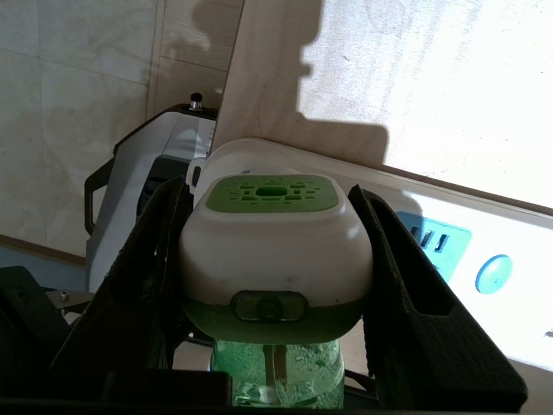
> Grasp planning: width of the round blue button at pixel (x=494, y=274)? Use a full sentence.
Side to side, the width of the round blue button at pixel (x=494, y=274) is about 20 mm.
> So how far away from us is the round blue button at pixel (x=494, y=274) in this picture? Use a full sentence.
The camera sees the round blue button at pixel (x=494, y=274) at a depth of 170 mm.
